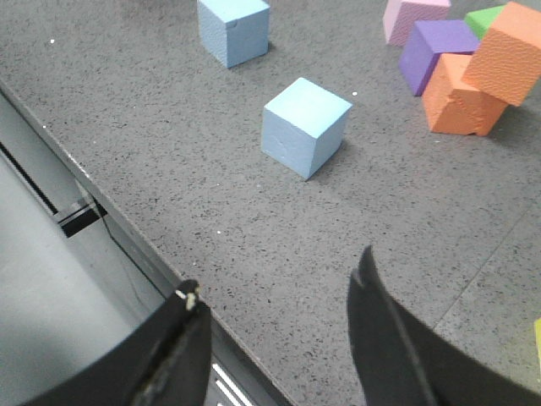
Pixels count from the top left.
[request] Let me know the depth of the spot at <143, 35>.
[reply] 20.8 in
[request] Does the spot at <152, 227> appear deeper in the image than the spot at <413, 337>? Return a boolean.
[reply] true
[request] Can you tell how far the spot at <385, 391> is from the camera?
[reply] 2.8 in
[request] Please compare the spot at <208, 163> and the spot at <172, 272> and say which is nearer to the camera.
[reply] the spot at <172, 272>
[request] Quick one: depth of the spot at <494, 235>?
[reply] 15.0 in
